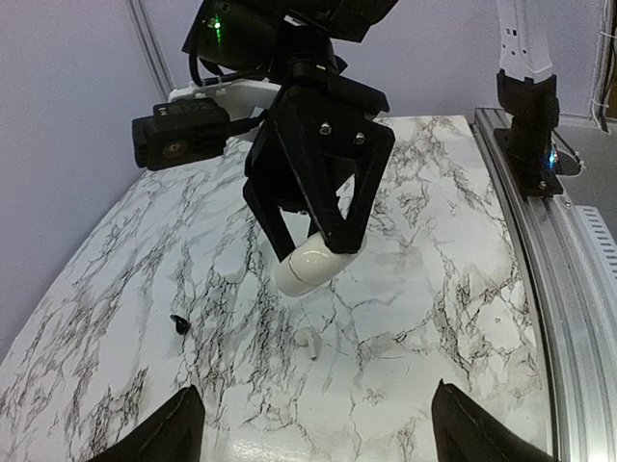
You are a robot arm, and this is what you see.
Could you work out the distance between the short stem at 308,340 and the metal rail at 569,289 in millimeters? -> about 275 millimeters
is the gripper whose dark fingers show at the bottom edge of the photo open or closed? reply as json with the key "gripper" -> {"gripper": "open"}
Which has the lower depth value, the spot at 181,299 or the metal rail at 569,289? -> the metal rail at 569,289
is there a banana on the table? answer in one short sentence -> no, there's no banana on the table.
Is the short stem at 308,340 nearer to the camera than the spot at 167,206, or the other way round? -> the short stem at 308,340
When you look at this photo, can you tell me which of the two, the spot at 417,315 or the spot at 159,239, is positioned farther away from the camera that took it? -> the spot at 159,239
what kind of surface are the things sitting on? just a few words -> a white marble-look tabletop with grey veins
